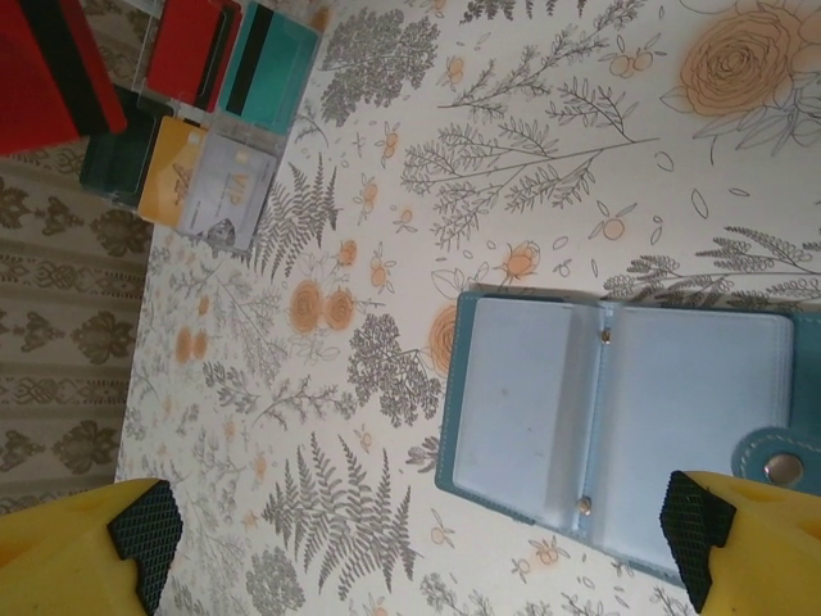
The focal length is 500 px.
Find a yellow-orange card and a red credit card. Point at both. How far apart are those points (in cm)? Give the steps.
Yellow-orange card: pixel (177, 146), depth ~ 40.8 cm
Red credit card: pixel (198, 28), depth ~ 40.7 cm
Offset across the image ~ 9.9 cm
Depth offset = 40.8 - 40.7 = 0.1 cm
Total distance = sqrt(offset across the image**2 + depth offset**2) = sqrt(9.9**2 + 0.1**2) = 9.9 cm
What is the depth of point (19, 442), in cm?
58.8
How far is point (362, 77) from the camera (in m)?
0.363
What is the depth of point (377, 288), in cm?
32.3
